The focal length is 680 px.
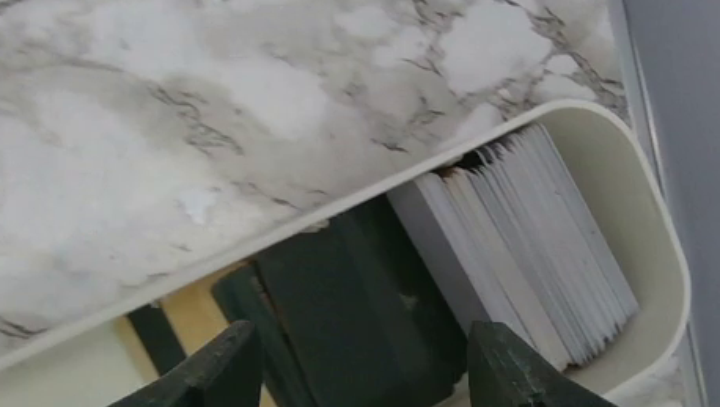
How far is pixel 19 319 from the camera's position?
0.810ft

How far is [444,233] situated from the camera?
0.828 ft

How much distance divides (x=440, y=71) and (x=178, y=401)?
0.776ft

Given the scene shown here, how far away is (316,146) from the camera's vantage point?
0.286 metres

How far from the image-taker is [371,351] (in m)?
0.271

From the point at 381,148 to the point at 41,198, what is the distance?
0.436 ft

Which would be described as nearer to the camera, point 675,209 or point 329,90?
point 329,90

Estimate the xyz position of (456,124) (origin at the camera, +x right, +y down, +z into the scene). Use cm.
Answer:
(4.4, -3.5, 30.7)

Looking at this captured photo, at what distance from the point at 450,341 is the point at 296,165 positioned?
0.316 feet

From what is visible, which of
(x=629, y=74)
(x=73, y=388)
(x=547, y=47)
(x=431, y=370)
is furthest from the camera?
(x=629, y=74)

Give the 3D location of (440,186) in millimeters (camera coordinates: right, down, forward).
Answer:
(30, -6, 251)

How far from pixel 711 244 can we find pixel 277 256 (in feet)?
0.785

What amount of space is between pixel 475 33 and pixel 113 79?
156 mm

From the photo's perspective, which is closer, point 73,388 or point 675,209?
point 73,388

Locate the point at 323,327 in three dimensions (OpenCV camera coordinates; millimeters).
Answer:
(-14, 49, 268)

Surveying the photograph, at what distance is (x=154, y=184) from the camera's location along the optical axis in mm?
265

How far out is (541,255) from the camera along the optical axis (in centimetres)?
25.0

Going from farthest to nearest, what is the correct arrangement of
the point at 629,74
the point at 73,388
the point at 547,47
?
1. the point at 629,74
2. the point at 547,47
3. the point at 73,388

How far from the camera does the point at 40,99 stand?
25.6 cm

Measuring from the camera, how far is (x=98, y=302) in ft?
0.838

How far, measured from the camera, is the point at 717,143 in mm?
346

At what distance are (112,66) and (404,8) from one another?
0.124m

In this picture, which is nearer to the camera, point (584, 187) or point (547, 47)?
point (584, 187)
